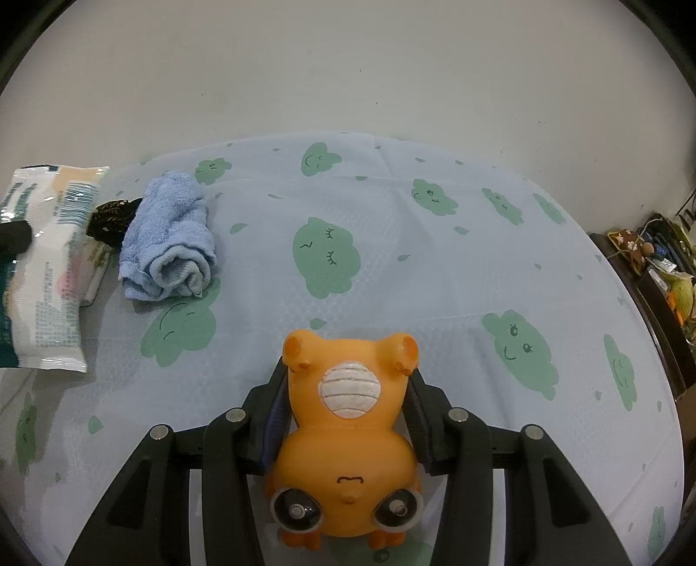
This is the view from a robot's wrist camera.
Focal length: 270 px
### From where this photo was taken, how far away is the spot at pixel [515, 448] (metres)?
0.061 m

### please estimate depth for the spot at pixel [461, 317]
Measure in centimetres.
14.6 cm

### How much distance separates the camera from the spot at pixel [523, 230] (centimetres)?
21.4 cm

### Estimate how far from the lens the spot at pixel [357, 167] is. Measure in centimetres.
25.4 cm

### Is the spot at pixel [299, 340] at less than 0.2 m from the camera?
Yes

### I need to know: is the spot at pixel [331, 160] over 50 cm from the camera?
No

